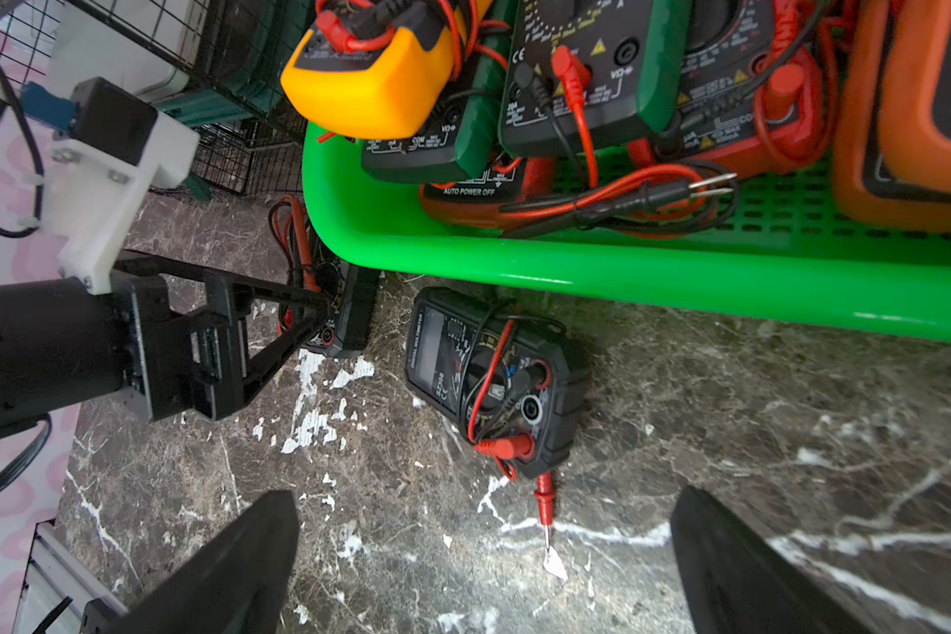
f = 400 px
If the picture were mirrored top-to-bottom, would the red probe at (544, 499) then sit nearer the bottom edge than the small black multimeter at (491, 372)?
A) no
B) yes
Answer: A
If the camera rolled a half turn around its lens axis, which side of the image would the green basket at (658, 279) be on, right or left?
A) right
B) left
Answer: B
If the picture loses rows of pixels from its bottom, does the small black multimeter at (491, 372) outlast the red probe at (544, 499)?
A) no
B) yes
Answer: B
